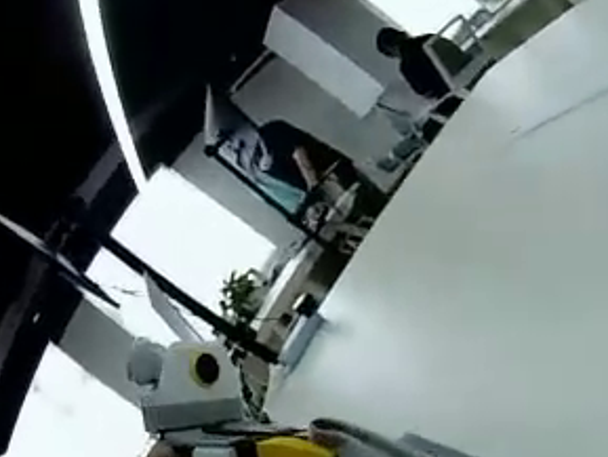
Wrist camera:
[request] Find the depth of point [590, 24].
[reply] Estimated at 23.2 inches.
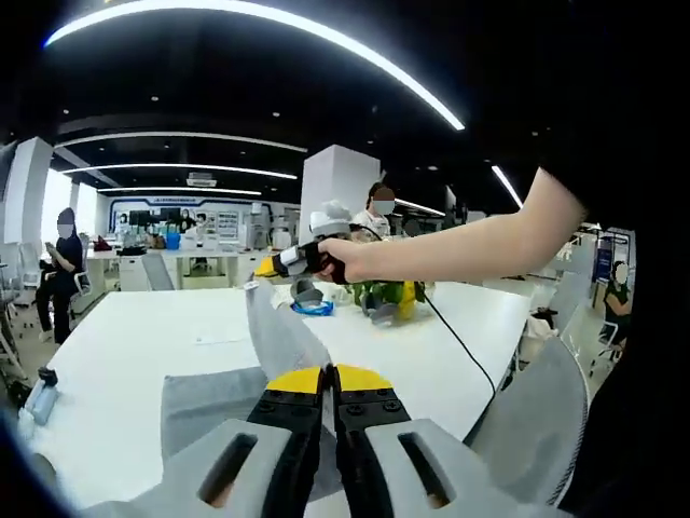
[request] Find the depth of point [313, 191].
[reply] Estimated at 156.8 inches.
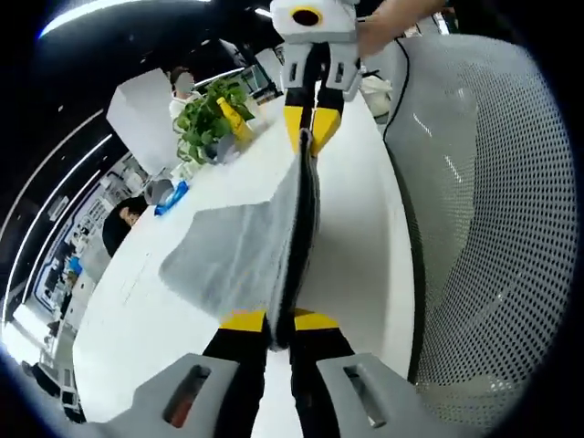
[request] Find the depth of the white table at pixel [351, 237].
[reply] Estimated at 8.0 inches.
